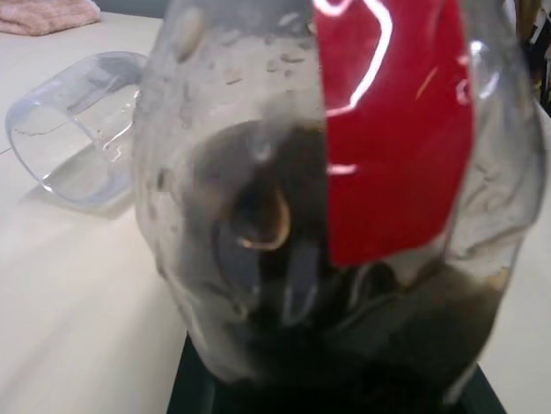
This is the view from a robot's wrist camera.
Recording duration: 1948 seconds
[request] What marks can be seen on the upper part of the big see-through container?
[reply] Droplets and shiny highlights
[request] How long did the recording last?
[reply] The recording lasted 1948 seconds.
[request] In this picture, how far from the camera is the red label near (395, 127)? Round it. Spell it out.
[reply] Four inches.
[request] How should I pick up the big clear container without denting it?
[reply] Grip it gently and keep it upright
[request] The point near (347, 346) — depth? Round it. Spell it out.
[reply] Three inches.
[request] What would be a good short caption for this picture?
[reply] Clear plastic container with dark contents
